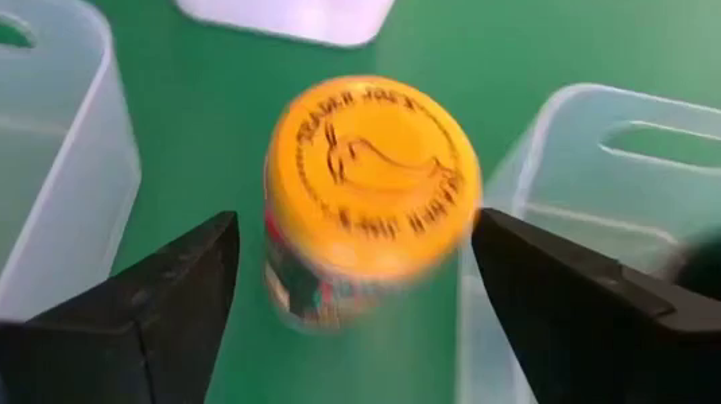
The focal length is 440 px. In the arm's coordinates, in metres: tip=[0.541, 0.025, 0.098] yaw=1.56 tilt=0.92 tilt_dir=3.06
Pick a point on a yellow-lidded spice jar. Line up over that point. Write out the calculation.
Yellow-lidded spice jar: pixel (372, 194)
Spot straight below the gripper: (352, 235)
Error right in the image ≈ 0.001 m
Error up in the image ≈ 0.001 m
Image right, in the arm's axes = (cos(yaw), sin(yaw)) = (cos(1.56), sin(1.56)) = (0.011, 1.000)
Image up, in the arm's axes = (-sin(yaw), cos(yaw)) = (-1.000, 0.011)
Move = error right × image right + error up × image up = 0.001 × (0.011, 1.000) + 0.001 × (-1.000, 0.011) = (-0.001, 0.001) m
Target = tip + move = (0.541, 0.025) + (-0.001, 0.001) = (0.540, 0.026) m
Distance to move = √((-0.001)² + 0.001²) = 0.001 m
Lined up already (within 0.02 m)? 0.001 < 0.02, so yes
